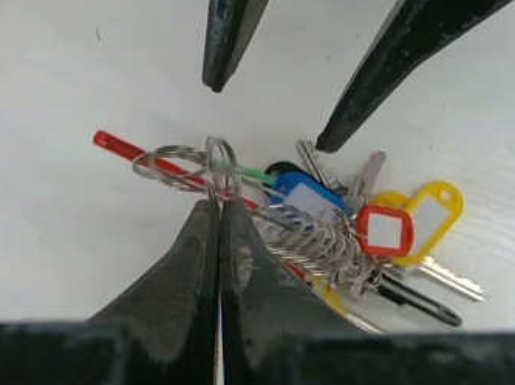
Prompt: Relative to my fingertips, how far to the side is the yellow tag @ (438, 206) (cm)? Round it.
Response: right 11

Prompt: What's the range from the camera to the yellow tag @ (438, 206) (cm)? Round it.
Response: 30

